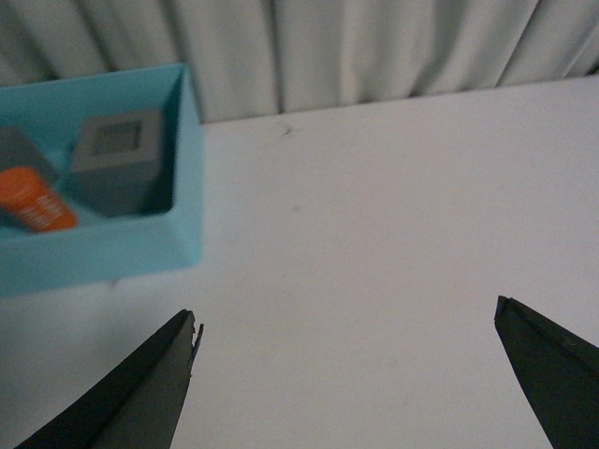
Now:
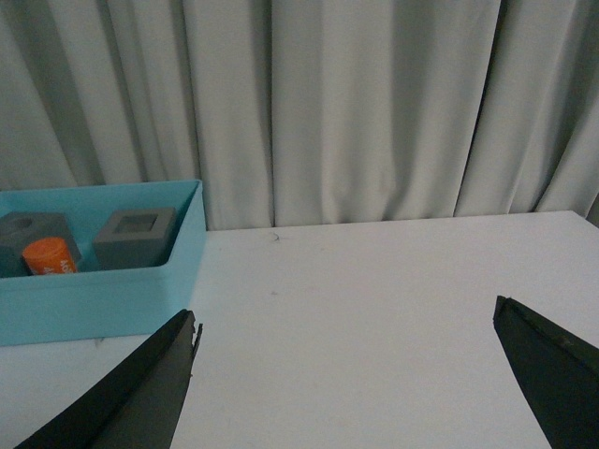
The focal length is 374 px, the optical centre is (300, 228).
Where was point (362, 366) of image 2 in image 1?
[404, 295]
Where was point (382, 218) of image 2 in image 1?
[411, 92]
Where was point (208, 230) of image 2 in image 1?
[202, 124]
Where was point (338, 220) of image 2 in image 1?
[358, 98]
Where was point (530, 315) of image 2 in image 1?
on the gripper
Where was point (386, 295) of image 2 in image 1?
[423, 203]
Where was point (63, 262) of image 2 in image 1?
[41, 198]
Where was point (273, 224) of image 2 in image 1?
[280, 110]
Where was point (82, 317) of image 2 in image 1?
[86, 267]
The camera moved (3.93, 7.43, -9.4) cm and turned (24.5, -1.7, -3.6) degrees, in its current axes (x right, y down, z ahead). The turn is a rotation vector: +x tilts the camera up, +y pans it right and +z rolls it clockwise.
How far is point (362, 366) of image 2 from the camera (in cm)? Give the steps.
Match in image 1: (404, 295)
Lens distortion: small
Corrected for the turn = (404, 295) rotated by (-24.5, 1.7, 3.6) degrees = (428, 497)
Disparity in y = 497 - 366 = 131 px
Pixels from centre = 497 - 228 = 269 px
Depth = (focal length * move down - pixels from centre * move ahead) / disparity = (374 * 7.43 - 269 * (-9.4)) / 131 = (2778.82 - (-2528.6)) / 131 = 5307.42 / 131 = 40.5 cm
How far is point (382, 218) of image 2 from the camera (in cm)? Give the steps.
Match in image 1: (411, 92)
Lens distortion: small
Corrected for the turn = (411, 92) rotated by (-24.5, 1.7, 3.6) degrees = (420, 264)
Disparity in y = 264 - 218 = 46 px
Pixels from centre = 264 - 228 = 36 px
Depth = (focal length * move down - pixels from centre * move ahead) / disparity = (374 * 7.43 - 36 * (-9.4)) / 46 = (2778.82 - (-338.4)) / 46 = 3117.22 / 46 = 67.8 cm
